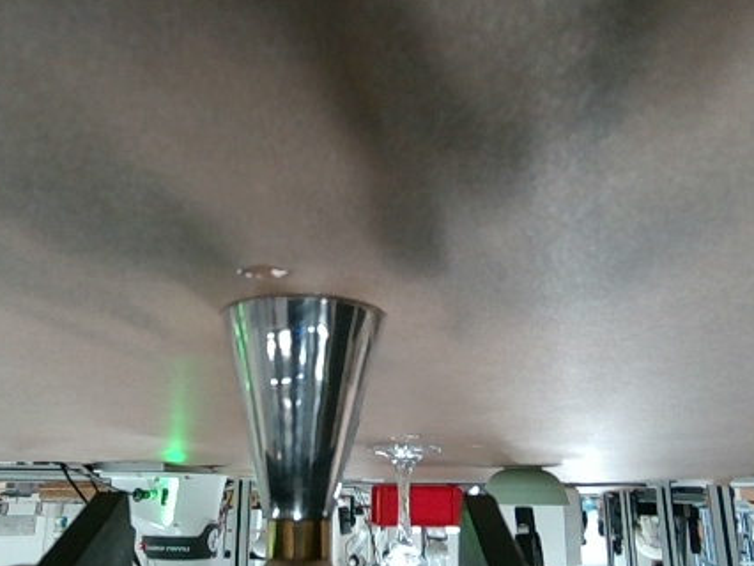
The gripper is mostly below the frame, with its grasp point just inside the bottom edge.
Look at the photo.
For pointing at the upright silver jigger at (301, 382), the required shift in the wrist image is up.
